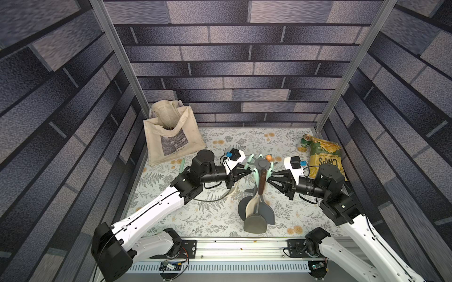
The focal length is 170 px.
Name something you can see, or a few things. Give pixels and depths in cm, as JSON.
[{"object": "green drink can", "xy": [306, 139], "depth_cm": 102.2}]
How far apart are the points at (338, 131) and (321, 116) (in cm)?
17.9
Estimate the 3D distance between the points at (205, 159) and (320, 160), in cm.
76.0
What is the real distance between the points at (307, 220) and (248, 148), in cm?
51.4
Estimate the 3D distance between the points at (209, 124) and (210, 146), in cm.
20.7
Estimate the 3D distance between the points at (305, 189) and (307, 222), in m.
0.380
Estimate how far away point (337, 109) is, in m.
1.062
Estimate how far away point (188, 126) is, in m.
1.003
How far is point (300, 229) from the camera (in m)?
0.811
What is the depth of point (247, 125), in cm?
127.3
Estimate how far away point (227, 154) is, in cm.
54.9
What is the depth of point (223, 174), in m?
0.591
